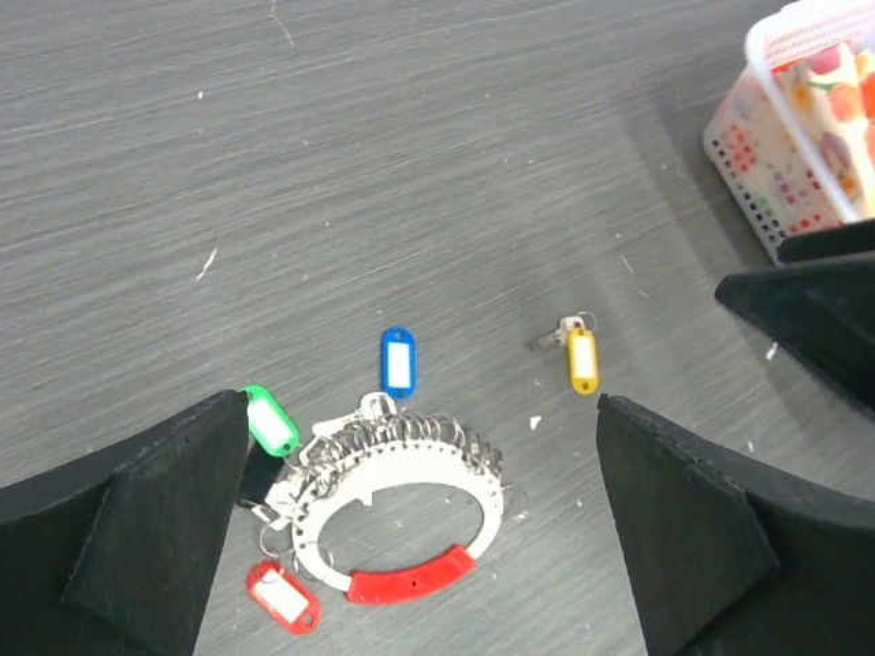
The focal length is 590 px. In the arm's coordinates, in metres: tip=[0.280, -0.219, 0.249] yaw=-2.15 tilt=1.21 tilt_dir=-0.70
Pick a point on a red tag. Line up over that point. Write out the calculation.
Red tag: pixel (275, 588)
Spot straight below the gripper: (315, 474)
Error right in the picture ≈ -0.020 m
Error up in the picture ≈ -0.064 m
Picture right, in the arm's axes = (cos(yaw), sin(yaw)) = (cos(-2.15), sin(-2.15)) = (-0.547, -0.837)
Picture up, in the arm's axes = (-sin(yaw), cos(yaw)) = (0.837, -0.547)
Move = error right · picture right + error up · picture up = -0.020 · (-0.547, -0.837) + (-0.064) · (0.837, -0.547) = (-0.043, 0.052) m
Target = tip + move = (0.280, -0.219) + (-0.043, 0.052) = (0.237, -0.167) m
Length of the move = √((-0.043)² + 0.052²) = 0.067 m
Lined up before moving (within 0.02 m)? 0.067 ≥ 0.02, so no
